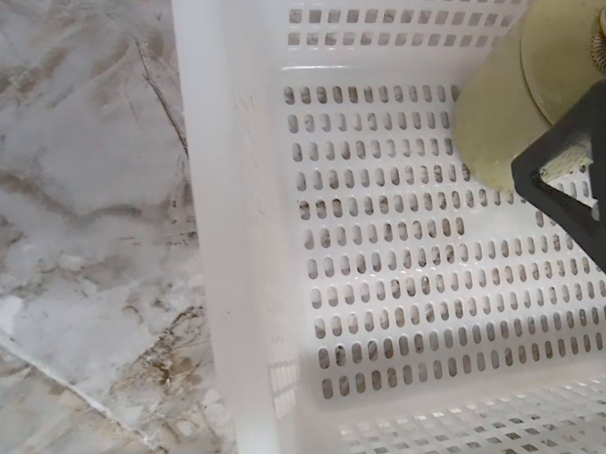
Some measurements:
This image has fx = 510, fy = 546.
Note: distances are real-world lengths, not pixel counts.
Input: how far between the spot at (x=397, y=441) and the spot at (x=260, y=337)
Output: Approximately 10.6 cm.
Input: does the camera sit more than 32 cm from the spot at (x=260, y=337)
True or false?
Output: False.
Input: Kindly provide the distance between the spot at (x=15, y=378) and the spot at (x=507, y=147).
Output: It comes to 26.7 cm.
Input: depth from camera for the spot at (x=15, y=378)
Output: About 26.3 cm from the camera.
Input: What depth would a depth sensor at the camera report for the spot at (x=234, y=20)?
Output: It's roughly 21.9 cm from the lens.
Input: Distance, the spot at (x=594, y=45) to the spot at (x=234, y=20)?
Output: Best guess: 15.6 cm.
